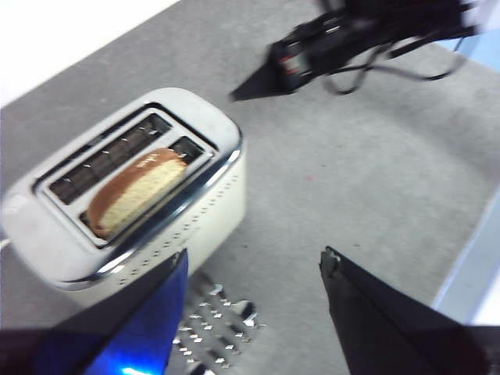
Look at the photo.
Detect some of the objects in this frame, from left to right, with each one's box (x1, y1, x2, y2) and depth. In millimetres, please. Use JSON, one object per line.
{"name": "white toaster", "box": [2, 88, 245, 306], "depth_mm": 355}
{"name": "bread slice", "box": [87, 148, 187, 239], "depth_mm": 350}

